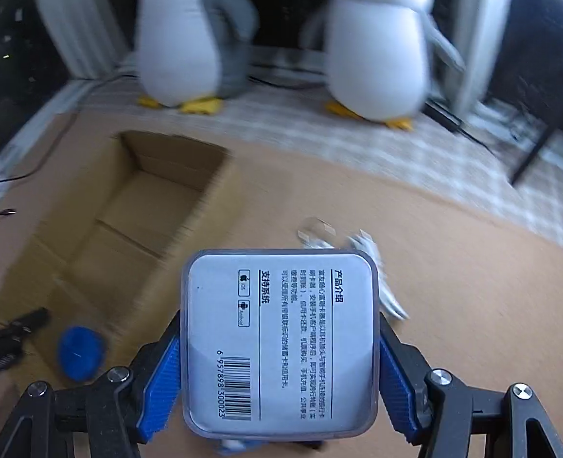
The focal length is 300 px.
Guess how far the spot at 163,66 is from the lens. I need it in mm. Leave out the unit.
337

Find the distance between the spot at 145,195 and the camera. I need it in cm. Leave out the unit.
30

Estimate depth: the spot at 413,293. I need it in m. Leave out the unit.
0.22

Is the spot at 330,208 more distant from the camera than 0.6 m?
no

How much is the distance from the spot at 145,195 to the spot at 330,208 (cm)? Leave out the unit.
20

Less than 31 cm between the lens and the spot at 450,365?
yes

